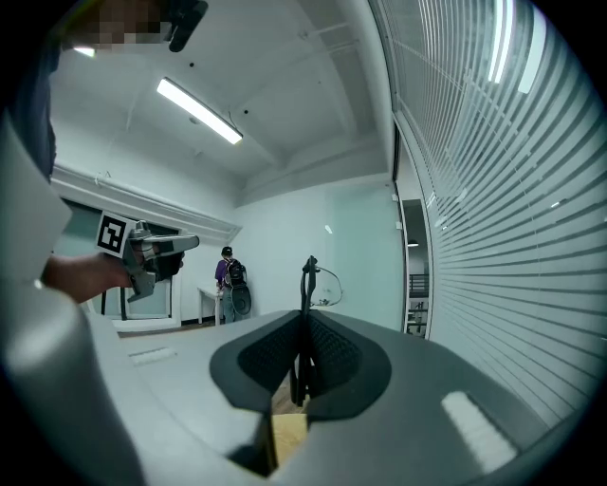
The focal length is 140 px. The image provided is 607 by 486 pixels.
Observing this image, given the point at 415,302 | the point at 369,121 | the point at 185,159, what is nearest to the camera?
the point at 415,302

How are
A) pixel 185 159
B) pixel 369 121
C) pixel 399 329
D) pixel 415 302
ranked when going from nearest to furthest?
pixel 399 329, pixel 415 302, pixel 369 121, pixel 185 159

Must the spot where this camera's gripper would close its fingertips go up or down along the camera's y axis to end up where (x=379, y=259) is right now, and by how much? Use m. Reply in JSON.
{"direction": "down", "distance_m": 0.153}

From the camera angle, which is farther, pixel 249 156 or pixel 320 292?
pixel 249 156

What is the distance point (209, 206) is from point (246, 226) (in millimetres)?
843

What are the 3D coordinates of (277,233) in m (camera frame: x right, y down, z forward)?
(-0.435, -0.102, 2.199)

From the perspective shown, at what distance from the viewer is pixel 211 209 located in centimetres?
245.0

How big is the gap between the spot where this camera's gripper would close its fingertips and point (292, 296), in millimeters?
1934

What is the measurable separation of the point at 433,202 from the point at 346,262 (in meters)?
1.19

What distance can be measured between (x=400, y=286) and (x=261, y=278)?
194.3 cm

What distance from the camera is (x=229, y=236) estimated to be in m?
2.81

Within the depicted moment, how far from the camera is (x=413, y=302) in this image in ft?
4.58

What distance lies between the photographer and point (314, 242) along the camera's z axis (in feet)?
6.14

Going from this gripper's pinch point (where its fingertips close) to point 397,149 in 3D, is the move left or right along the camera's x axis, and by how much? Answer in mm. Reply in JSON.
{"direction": "right", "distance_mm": 817}

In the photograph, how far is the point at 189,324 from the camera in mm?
1991

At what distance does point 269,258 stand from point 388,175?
79.54 inches

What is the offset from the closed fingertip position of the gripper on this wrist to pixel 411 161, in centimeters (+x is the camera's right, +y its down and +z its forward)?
(63.0, -51.7, 56.1)

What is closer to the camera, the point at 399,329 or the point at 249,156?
the point at 399,329

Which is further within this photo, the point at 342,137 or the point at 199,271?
the point at 199,271

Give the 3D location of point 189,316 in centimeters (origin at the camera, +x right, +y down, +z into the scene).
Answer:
(-214.5, 140.6, 203.0)

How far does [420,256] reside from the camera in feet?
4.72

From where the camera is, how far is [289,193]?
222.4 centimetres

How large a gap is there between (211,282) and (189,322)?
88.9 centimetres

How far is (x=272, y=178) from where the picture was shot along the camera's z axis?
2.56 m

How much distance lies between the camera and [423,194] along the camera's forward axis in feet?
1.95

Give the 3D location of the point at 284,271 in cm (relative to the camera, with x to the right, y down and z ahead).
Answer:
(-30.8, 44.1, 203.0)

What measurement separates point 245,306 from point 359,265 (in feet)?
6.02
